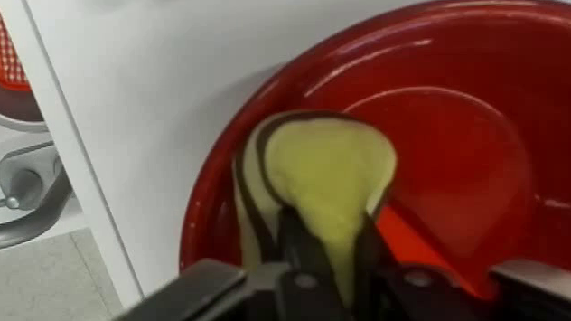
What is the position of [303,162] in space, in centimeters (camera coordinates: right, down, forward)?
(0.4, 0.1, 17.5)

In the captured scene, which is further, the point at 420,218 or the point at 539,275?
the point at 420,218

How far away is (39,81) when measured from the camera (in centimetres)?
22.2

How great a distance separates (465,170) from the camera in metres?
0.246

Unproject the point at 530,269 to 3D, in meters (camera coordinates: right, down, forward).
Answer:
(0.048, 0.022, 0.136)

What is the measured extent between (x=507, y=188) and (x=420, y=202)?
0.030m

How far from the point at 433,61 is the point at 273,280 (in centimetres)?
12.1

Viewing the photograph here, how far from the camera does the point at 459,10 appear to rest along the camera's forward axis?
0.198 metres

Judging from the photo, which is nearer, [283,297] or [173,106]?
[283,297]

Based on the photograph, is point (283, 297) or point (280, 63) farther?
point (280, 63)

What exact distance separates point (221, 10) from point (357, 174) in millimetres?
84

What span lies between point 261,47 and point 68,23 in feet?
0.216

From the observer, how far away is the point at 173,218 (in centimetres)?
24.4

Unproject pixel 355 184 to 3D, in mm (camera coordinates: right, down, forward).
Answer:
(17, 6, 169)

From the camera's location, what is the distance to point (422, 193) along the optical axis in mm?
248

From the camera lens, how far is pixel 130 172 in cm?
23.7

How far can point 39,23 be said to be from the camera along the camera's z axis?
21.8cm

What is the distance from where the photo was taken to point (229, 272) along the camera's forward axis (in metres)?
0.127

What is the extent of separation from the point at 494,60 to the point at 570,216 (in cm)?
6.4

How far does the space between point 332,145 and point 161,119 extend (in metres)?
0.078

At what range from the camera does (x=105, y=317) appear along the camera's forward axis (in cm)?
121.4

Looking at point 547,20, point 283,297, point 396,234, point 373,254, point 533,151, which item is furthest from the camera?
point 533,151

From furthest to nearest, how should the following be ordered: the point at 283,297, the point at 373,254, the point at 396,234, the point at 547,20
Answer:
1. the point at 396,234
2. the point at 547,20
3. the point at 373,254
4. the point at 283,297
